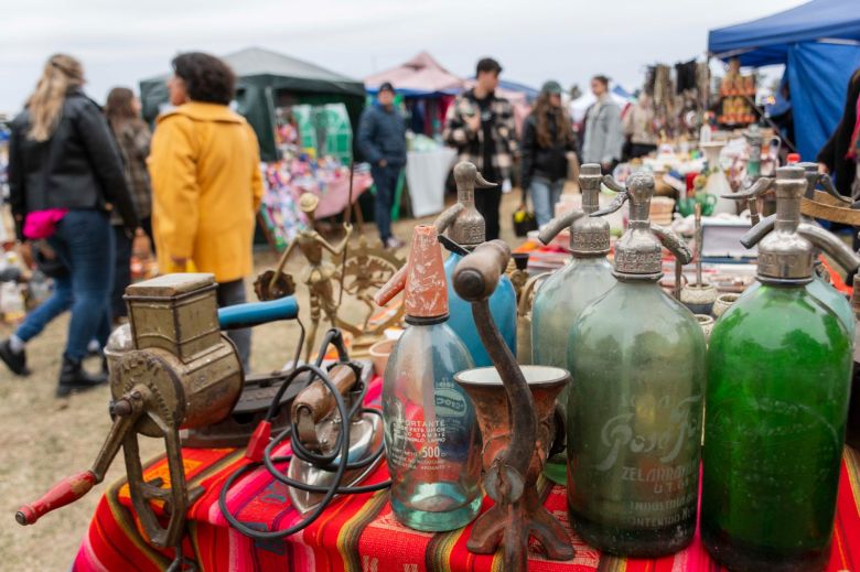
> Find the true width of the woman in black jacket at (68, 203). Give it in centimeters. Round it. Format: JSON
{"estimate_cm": 57}
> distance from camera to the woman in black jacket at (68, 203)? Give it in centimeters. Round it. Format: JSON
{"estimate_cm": 475}
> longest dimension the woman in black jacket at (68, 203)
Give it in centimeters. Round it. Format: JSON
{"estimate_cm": 163}
